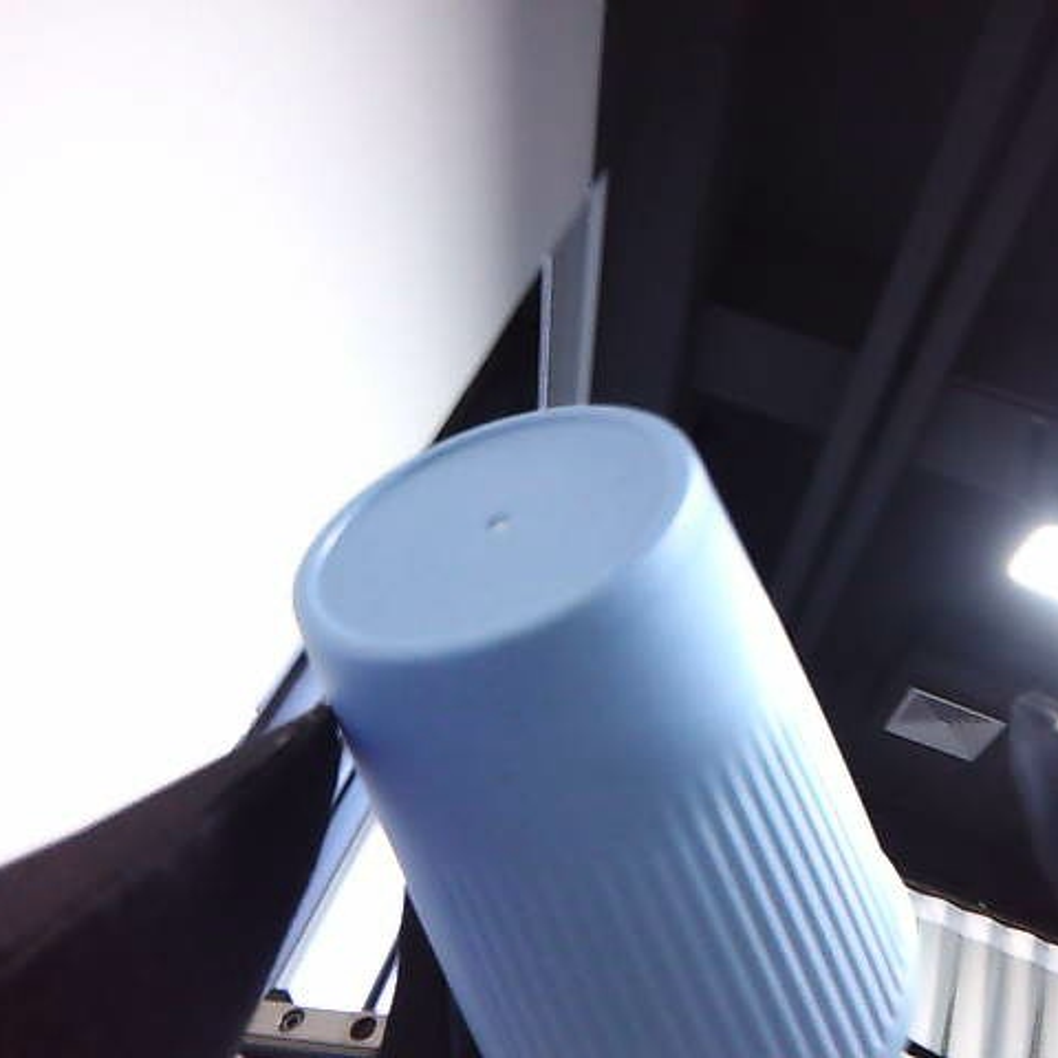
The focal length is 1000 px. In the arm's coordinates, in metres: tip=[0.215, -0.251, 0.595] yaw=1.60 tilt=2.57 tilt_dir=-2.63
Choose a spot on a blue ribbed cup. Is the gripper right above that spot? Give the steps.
Blue ribbed cup: at (649, 871)
Going straight down, the gripper lands at: (579, 1031)
Gap right in the image: about 0.005 m
Gap up in the image: about -0.017 m (measured parallel to the ground, though from here the point appears above the landing spot)
Image right, in the arm's axes = (cos(yaw), sin(yaw)) = (cos(1.60), sin(1.60)) = (-0.029, 1.000)
Image up, in the arm's axes = (-sin(yaw), cos(yaw)) = (-1.000, -0.029)
Move = gap right * image right + gap up * image up = 0.005 * (-0.029, 1.000) + (-0.017) * (-1.000, -0.029) = (0.017, 0.005) m
Target = tip + move = (0.215, -0.251) + (0.017, 0.005) = (0.232, -0.246) m
Length of the move = sqrt(0.017^2 + 0.005^2) = 0.018 m
Lined up (within 0.02 m)? 0.018 < 0.02, so yes
